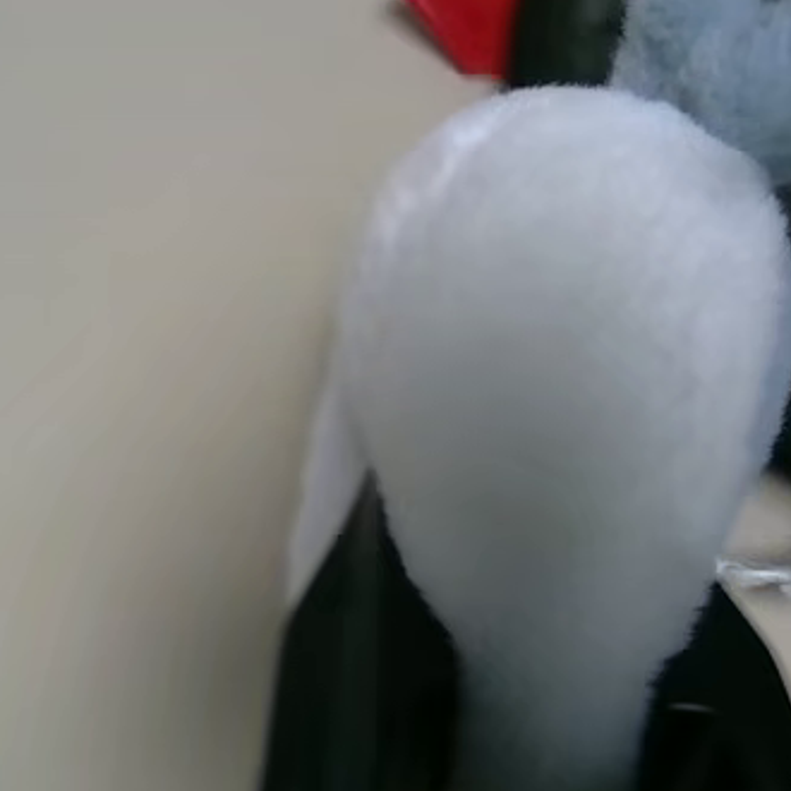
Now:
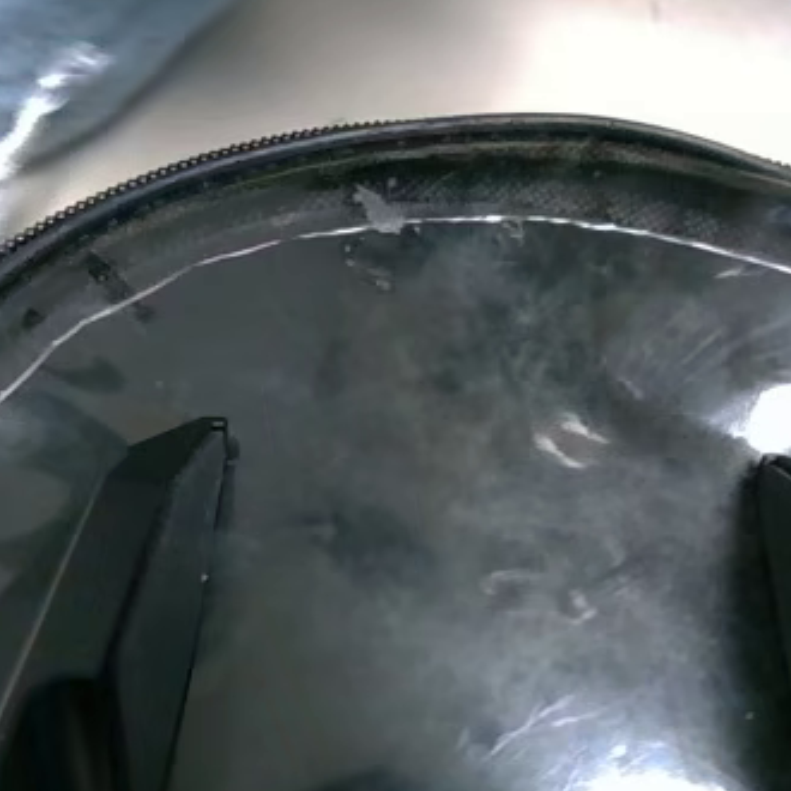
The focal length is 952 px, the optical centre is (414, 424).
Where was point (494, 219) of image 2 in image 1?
out of view
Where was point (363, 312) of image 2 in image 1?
out of view
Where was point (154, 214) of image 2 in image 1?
out of view
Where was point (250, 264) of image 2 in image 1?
out of view
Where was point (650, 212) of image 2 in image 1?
out of view
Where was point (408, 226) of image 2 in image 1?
out of view
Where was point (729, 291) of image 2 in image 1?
out of view
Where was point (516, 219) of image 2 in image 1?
out of view
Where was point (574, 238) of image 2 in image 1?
out of view
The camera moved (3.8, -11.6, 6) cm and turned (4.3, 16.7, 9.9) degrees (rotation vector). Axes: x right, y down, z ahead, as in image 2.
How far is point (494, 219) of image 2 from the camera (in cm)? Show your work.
Same point in image 1: out of view, so can't triangulate
Depth by eye ≈ 13.4 cm
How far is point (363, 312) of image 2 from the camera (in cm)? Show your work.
Same point in image 1: out of view, so can't triangulate
Depth by eye ≈ 13.0 cm
